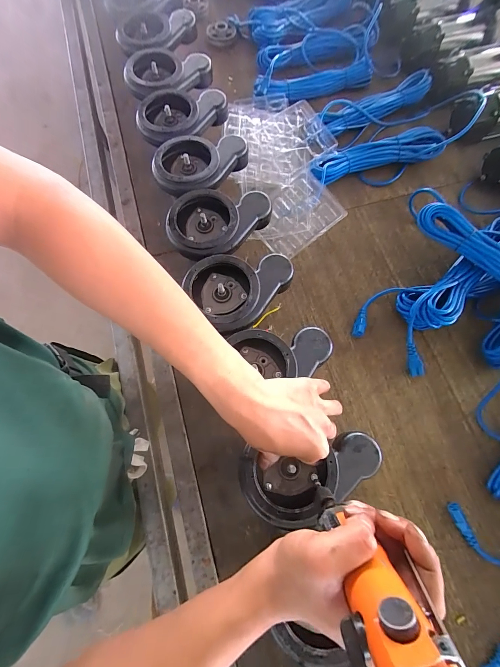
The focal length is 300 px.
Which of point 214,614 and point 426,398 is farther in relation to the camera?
point 426,398

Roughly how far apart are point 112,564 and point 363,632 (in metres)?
0.47

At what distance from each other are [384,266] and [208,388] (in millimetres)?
567

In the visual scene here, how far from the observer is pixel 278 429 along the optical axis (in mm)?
287

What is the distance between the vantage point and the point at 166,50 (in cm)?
61.4

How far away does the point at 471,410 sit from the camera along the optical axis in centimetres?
56.6

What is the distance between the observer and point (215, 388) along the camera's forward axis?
26.8 centimetres

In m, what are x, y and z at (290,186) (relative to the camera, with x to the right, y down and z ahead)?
(0.093, -0.335, 0.681)

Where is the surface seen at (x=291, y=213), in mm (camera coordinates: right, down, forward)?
(92, -266, 665)

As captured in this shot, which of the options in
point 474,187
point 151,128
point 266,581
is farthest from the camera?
point 474,187

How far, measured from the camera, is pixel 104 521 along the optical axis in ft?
1.27

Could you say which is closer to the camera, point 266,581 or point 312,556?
point 312,556

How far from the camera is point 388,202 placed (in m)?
0.74

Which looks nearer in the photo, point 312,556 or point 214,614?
point 312,556

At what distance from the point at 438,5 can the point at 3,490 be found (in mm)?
1590

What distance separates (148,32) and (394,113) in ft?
2.13

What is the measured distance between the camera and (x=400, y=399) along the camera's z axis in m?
0.57

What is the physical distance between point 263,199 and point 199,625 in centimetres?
52.1

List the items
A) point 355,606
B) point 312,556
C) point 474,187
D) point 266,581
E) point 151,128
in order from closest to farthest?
point 355,606 → point 312,556 → point 266,581 → point 151,128 → point 474,187

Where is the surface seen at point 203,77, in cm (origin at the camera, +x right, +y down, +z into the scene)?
(-9.8, -54.1, 63.1)

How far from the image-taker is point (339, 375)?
0.59m

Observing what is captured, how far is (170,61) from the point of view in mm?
614

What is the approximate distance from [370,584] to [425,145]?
907 mm
